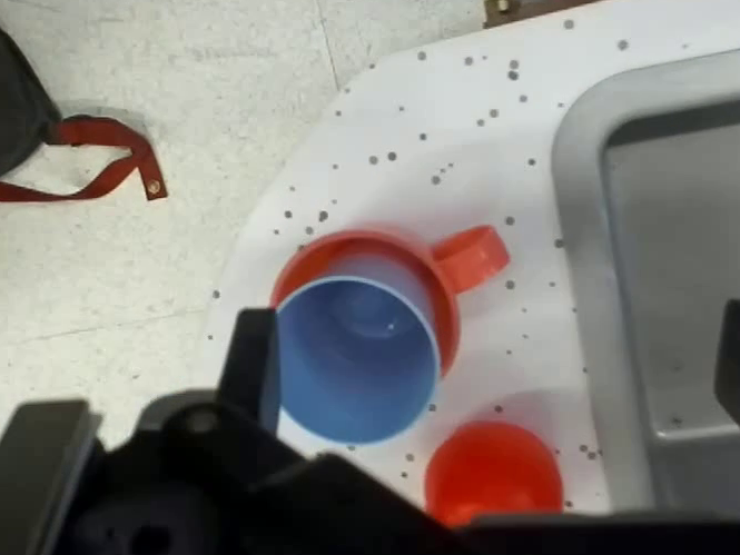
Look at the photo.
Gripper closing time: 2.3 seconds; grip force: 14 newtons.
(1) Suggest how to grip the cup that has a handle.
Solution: Remove the nested cup, then grip the handle.
(2) If I'm looking through this camera, how far away is the counter at column 454, row 108? In cm, please. Leave out the unit.
Solution: 26.0
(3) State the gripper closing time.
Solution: The gripper closing time is 2.3 seconds.
(4) Give me the depth of point column 382, row 420. In cm, please. Leave out the unit.
Solution: 21.9
(5) Is it point column 236, row 70 or the blue cup at column 359, row 366 that's closer to the camera?
Solution: blue cup at column 359, row 366
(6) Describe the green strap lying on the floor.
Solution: The strap is red, not green.
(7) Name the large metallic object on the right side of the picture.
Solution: A grey metal tray or sink
